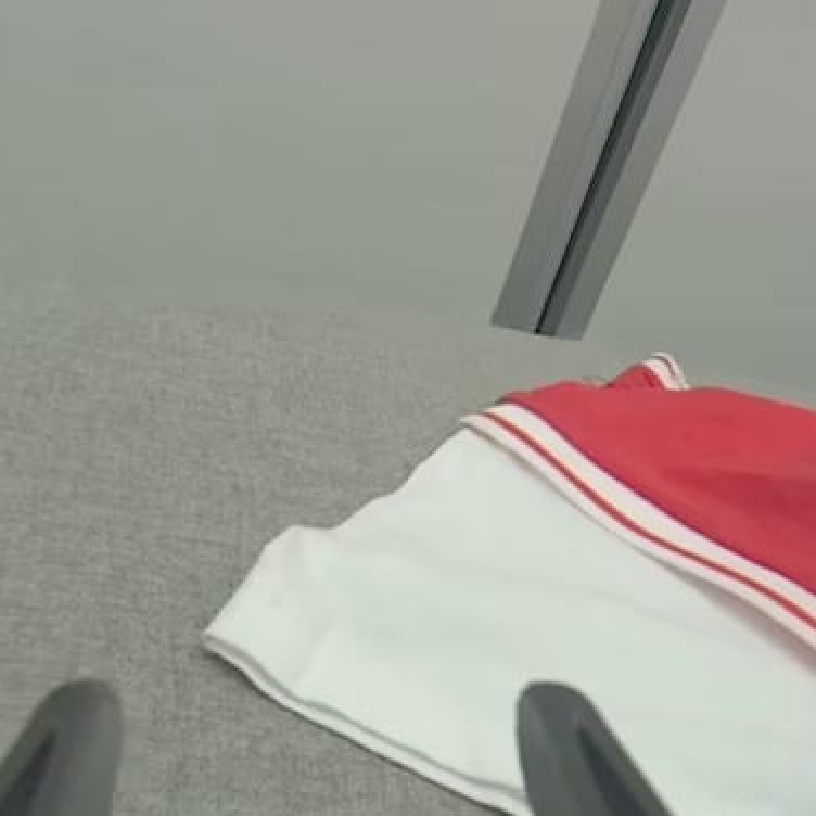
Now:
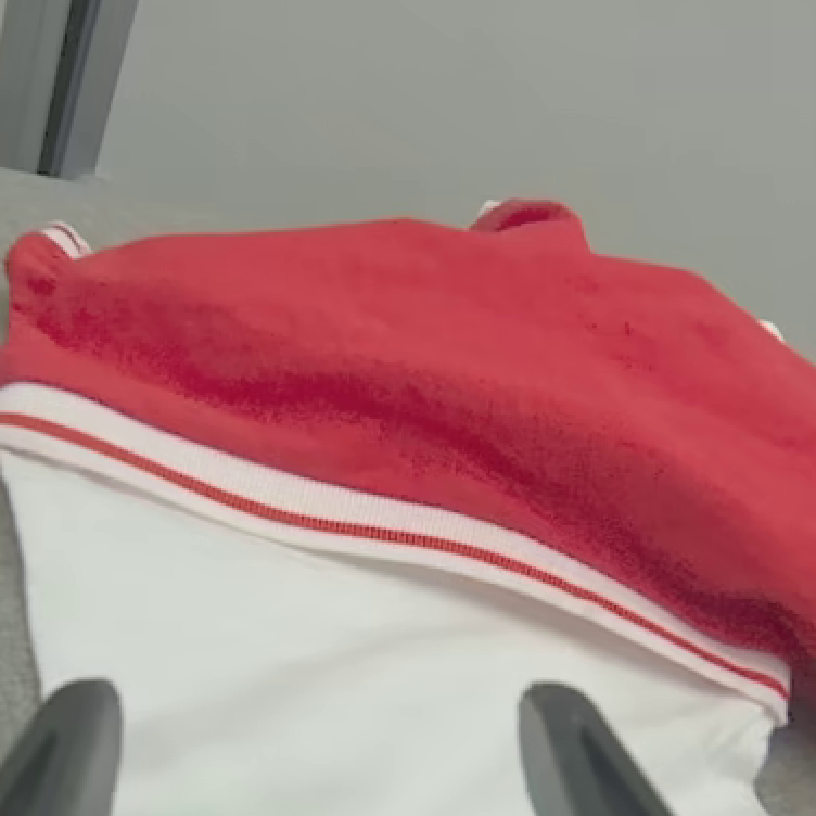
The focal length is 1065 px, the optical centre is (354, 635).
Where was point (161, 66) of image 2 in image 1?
[658, 246]
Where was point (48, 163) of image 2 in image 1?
[545, 325]
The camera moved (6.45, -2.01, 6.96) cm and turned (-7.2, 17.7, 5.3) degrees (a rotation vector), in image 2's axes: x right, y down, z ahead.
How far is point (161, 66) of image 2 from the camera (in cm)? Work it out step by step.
In image 1: (658, 246)
Lens distortion: small
Corrected for the turn = (658, 246) rotated by (7.2, -17.7, -5.3) degrees = (285, 90)
Parallax in x = 285 − 161 = 124 px
Pixels from centre = 285 − 354 = -69 px
Depth = (focal length × move right − pixels from centre × move ahead) ÷ parallax = (1065 × 6.45 − (-69) × 6.96) ÷ 124 = (6869.25 − (-480.24)) ÷ 124 = 7349.49 ÷ 124 = 59.3 cm
